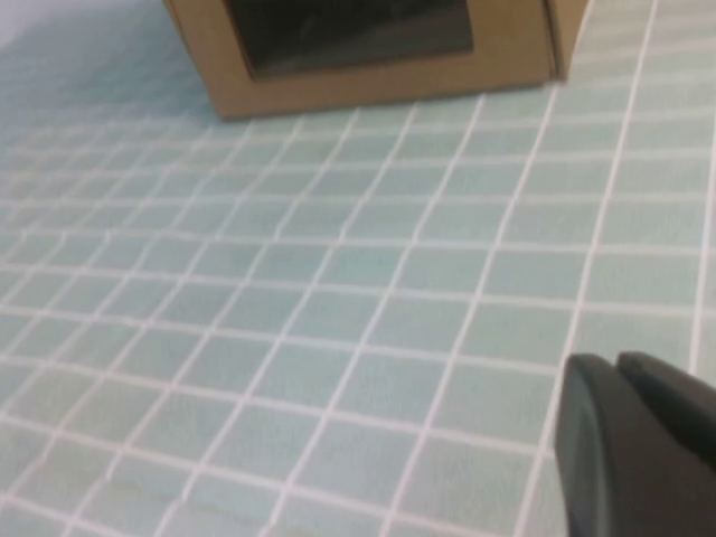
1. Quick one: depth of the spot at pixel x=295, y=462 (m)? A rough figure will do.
about 0.29m
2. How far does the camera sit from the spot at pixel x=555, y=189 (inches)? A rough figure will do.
about 15in
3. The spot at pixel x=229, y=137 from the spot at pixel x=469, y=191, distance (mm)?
about 238mm
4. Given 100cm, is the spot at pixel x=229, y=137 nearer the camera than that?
yep
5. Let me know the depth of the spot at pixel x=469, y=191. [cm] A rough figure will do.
about 40cm
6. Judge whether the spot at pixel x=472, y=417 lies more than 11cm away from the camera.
yep
